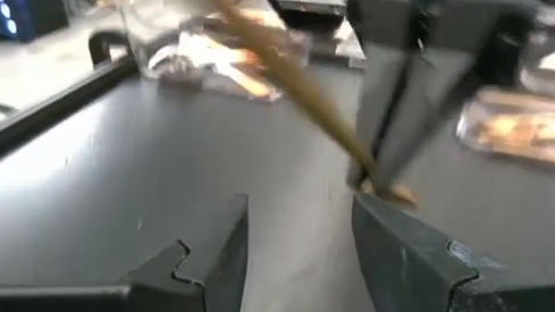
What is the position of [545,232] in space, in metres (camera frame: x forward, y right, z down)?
(0.302, 0.217, 0.061)

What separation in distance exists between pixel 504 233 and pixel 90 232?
33.7 cm

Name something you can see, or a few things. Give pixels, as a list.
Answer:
- clear bins (554, 126)

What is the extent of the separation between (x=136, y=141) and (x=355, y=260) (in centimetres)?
26.3

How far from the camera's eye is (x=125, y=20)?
500 millimetres

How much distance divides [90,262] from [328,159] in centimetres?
23.1

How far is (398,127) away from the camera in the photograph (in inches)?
5.73

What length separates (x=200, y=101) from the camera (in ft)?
1.539

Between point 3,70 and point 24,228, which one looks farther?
point 3,70

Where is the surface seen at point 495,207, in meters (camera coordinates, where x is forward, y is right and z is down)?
(0.323, 0.189, 0.044)

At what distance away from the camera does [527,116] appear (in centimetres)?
41.0

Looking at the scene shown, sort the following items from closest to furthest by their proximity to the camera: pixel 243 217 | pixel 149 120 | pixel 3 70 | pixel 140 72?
pixel 243 217
pixel 149 120
pixel 140 72
pixel 3 70

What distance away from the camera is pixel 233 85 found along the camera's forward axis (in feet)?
1.612

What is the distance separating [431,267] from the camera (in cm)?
6.5

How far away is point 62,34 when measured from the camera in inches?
117.05

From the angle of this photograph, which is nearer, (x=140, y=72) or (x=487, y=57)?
(x=487, y=57)

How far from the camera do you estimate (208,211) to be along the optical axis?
1.040 ft

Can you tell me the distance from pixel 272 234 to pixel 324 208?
2.08 inches
